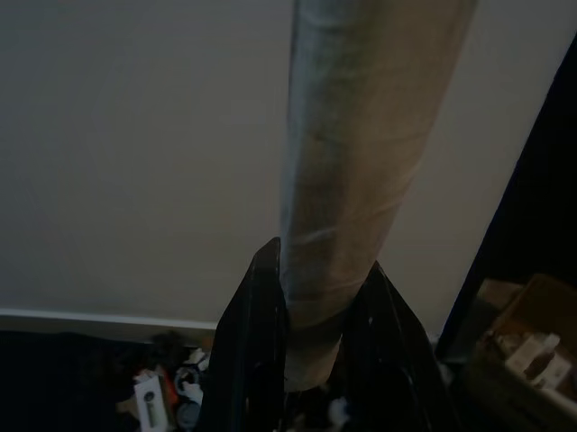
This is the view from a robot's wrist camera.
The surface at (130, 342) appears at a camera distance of 56.3 cm.
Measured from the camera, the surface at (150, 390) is 49.8 cm away.
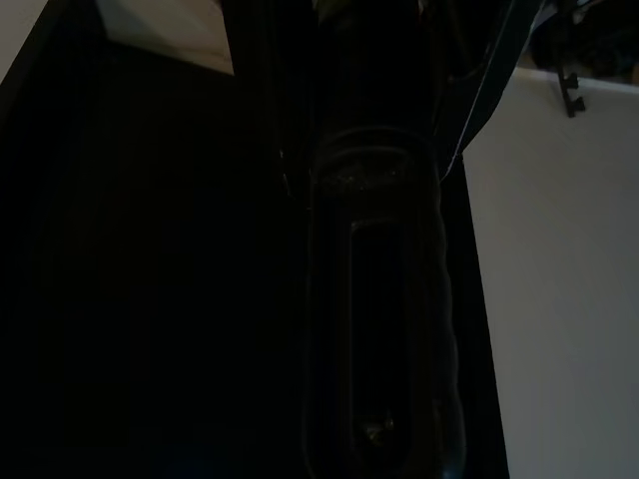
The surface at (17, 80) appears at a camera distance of 47.8 cm.
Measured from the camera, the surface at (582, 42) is 56.1 cm away.
